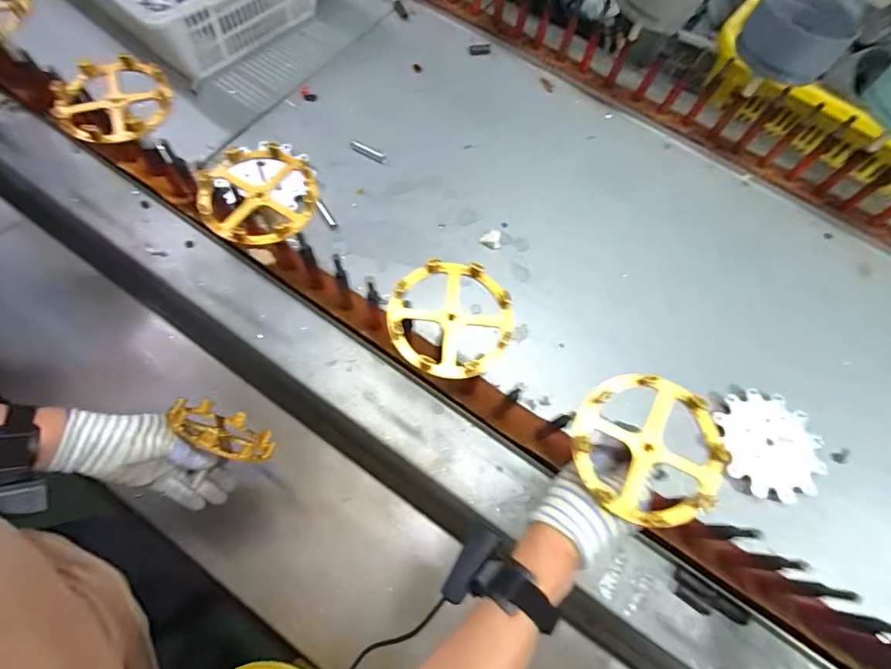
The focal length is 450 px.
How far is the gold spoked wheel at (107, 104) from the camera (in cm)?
53.5
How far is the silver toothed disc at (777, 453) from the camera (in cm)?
61.9
